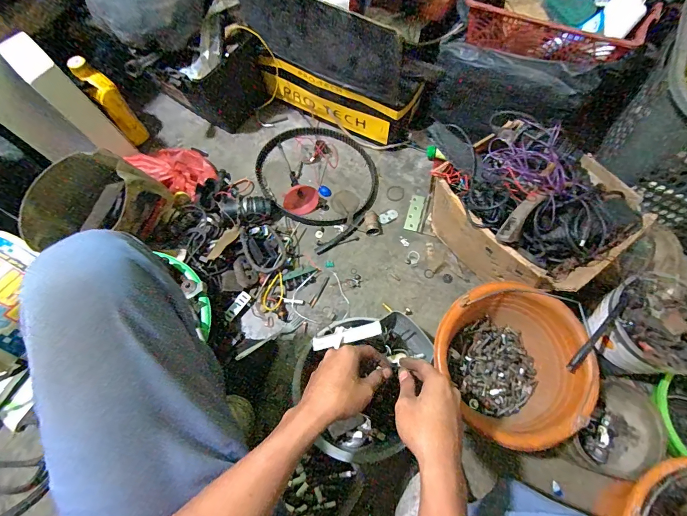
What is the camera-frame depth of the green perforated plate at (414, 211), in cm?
86.7
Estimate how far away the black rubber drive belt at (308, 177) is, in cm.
89.0
